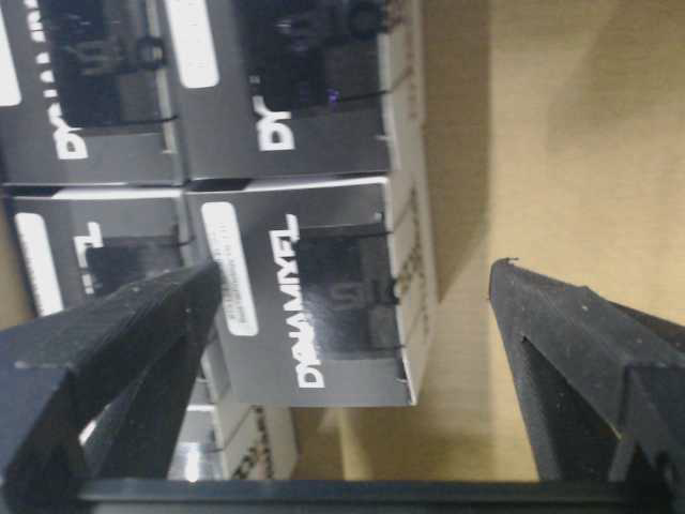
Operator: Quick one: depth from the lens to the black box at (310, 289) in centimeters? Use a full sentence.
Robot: The camera is separated from the black box at (310, 289) by 16.4 cm.
